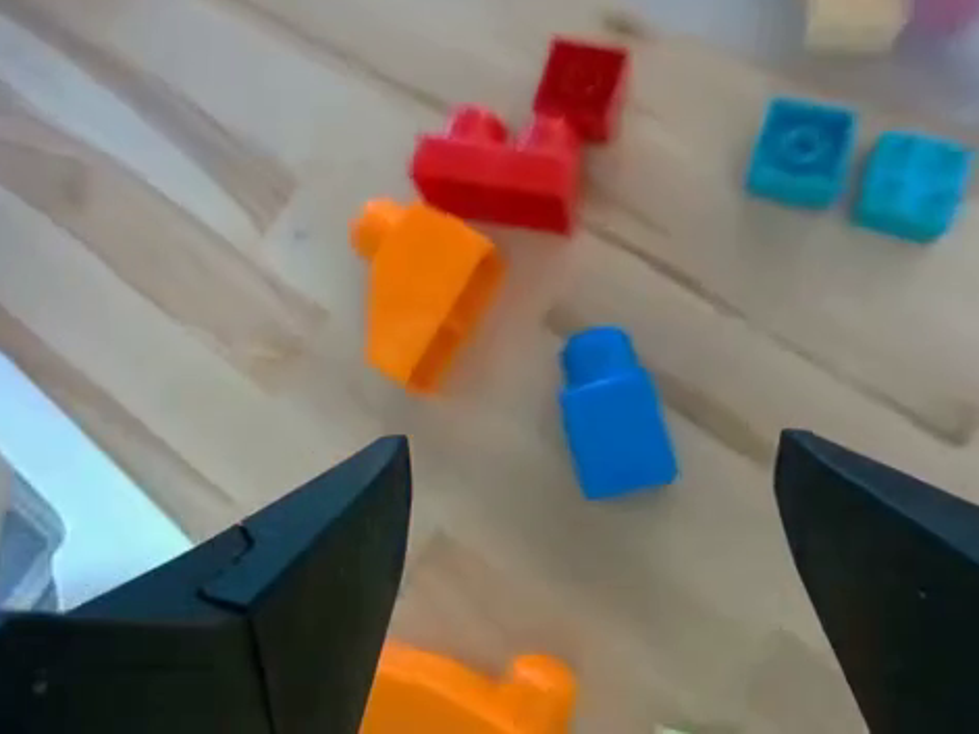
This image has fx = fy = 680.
Query: Measure longest side of the blue block at (614, 414).
A: 0.058 metres
B: 0.032 metres
Result: A
Query: How wide does the hand have to open to take the blue block at (614, 414)?
A: 0.034 metres
B: 0.154 metres
C: 0.072 metres
Result: A
Query: Between the blue block at (614, 414) and the orange block at (427, 294), how far is it?
A: 0.082 metres
B: 0.057 metres
Result: A
